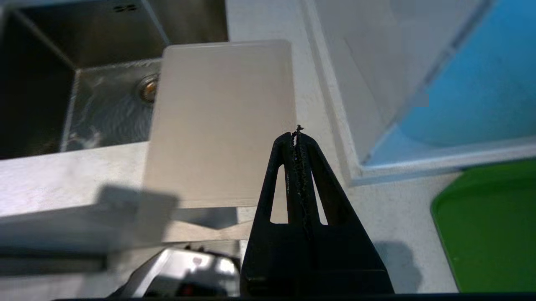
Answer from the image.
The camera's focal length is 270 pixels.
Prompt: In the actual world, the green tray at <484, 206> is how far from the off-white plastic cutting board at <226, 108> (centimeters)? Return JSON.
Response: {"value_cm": 44.9}

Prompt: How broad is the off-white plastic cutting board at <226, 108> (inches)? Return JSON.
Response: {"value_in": 10.5}

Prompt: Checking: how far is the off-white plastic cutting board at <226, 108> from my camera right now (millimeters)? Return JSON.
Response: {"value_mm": 507}

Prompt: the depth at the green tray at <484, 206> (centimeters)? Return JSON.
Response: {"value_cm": 39.8}

